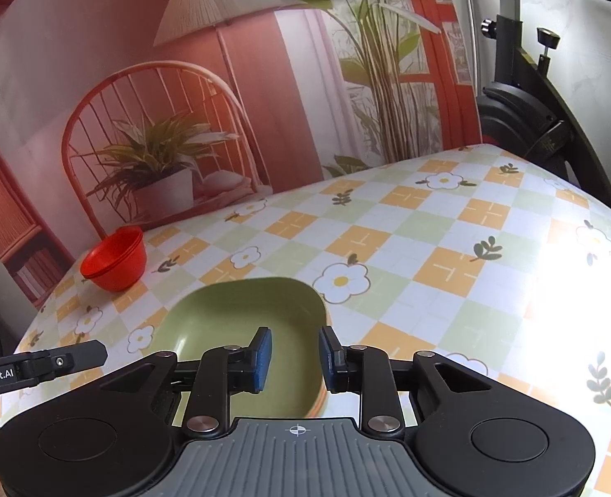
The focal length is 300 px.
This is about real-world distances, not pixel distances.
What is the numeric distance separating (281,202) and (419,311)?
0.309 m

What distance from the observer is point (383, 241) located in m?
0.337

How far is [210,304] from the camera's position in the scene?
23.5 centimetres

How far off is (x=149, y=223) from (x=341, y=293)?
1.765 feet

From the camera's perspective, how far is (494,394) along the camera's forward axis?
0.060 metres

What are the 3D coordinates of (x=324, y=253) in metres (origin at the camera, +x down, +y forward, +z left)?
(0.006, 0.349, -0.021)

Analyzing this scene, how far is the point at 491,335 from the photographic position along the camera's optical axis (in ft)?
0.671

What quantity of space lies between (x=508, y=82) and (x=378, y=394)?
31.80 inches

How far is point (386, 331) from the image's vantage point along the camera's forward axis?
241 millimetres

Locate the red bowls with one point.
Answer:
[114,261]

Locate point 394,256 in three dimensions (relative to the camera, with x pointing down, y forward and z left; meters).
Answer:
(0.007, 0.312, -0.092)

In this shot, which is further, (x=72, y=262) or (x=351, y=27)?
(x=72, y=262)

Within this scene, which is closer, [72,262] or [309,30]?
[309,30]

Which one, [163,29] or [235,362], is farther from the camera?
[163,29]

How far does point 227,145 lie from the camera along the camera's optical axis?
23.20 inches

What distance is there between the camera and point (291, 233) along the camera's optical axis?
1.324 ft

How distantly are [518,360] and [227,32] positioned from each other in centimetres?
62.5

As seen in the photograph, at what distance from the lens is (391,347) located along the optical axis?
22.8cm
